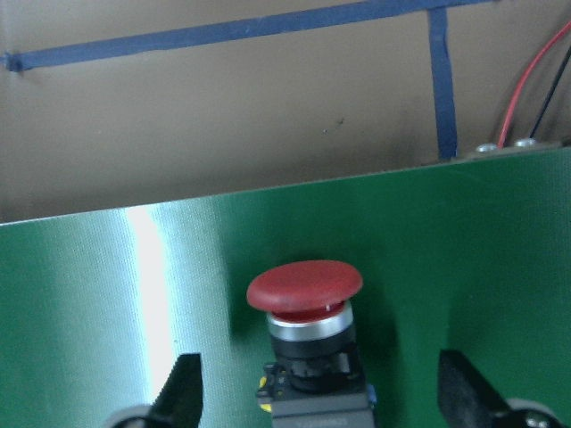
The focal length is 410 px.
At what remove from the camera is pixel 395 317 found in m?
0.162

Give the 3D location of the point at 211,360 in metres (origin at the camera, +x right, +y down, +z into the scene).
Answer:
(-0.031, 0.060, 0.169)

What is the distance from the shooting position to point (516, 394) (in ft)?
0.522

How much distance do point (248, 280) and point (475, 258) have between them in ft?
0.287

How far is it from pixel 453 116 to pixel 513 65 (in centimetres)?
4.0

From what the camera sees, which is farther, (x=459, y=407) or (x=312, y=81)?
(x=312, y=81)

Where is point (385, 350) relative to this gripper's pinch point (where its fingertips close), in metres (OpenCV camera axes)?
(0.027, -0.004, 0.003)

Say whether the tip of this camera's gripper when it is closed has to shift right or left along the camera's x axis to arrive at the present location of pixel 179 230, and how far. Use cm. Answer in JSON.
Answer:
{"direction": "left", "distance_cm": 5.5}

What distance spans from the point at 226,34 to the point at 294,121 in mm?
61

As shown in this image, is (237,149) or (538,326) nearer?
(538,326)

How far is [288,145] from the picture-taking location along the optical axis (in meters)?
0.229

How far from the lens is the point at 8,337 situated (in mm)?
177

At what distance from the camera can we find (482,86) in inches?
8.59

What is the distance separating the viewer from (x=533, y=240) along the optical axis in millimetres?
154

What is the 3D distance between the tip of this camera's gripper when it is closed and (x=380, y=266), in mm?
45

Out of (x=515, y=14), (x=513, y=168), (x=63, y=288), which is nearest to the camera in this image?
(x=513, y=168)

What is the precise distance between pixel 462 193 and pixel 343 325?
6.6cm

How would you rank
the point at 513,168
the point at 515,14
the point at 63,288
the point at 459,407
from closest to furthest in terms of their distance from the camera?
the point at 459,407, the point at 513,168, the point at 63,288, the point at 515,14

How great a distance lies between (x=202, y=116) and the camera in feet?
0.760

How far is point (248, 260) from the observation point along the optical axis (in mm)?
165

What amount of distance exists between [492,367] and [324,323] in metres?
0.073

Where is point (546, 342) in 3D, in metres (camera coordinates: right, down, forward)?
(0.099, 0.049, 0.157)

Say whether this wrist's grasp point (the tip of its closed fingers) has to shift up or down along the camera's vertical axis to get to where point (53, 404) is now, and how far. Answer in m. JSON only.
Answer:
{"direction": "down", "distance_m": 0.024}

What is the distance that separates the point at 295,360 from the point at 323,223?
5.1 cm

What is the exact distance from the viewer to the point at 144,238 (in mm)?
168

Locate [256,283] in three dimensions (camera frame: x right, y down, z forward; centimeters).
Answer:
(-1.1, 2.5, 15.2)
